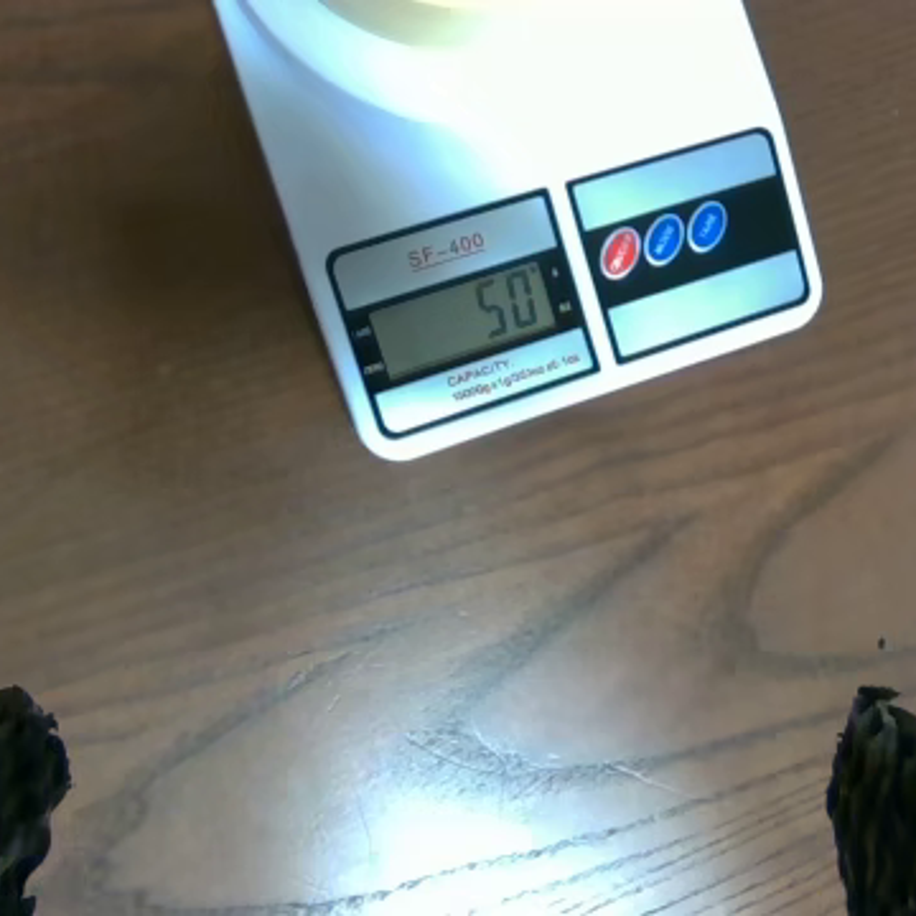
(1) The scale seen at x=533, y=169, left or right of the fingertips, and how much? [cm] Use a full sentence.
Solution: The arm's lateral step to align the jaws with the scale seen at x=533, y=169 is 2.3 cm right.
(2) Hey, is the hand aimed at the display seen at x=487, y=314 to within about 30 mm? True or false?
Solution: True.
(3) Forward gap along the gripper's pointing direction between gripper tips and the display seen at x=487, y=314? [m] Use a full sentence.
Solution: Projected onto the approach axis, the distance from the fingertips to the display seen at x=487, y=314 comes to 0.162 m.
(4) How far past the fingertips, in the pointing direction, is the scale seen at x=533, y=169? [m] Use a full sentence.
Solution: Projected onto the approach axis, the distance from the fingertips to the scale seen at x=533, y=169 comes to 0.179 m.
